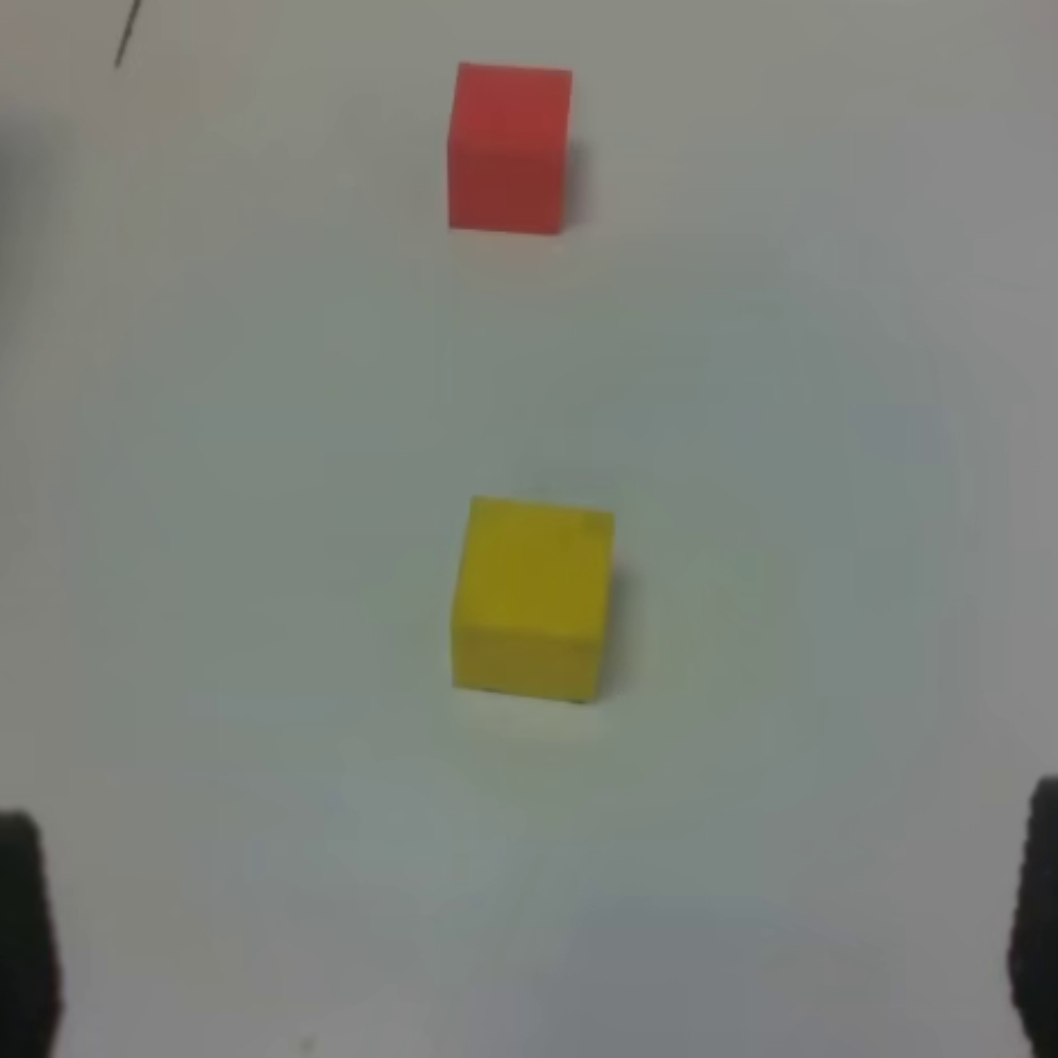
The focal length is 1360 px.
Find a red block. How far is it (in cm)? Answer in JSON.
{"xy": [511, 144], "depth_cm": 46.5}
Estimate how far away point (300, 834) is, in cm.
36.3
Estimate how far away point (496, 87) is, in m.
0.481
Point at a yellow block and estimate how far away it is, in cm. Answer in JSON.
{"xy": [530, 600], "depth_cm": 36.1}
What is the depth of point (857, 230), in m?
0.489
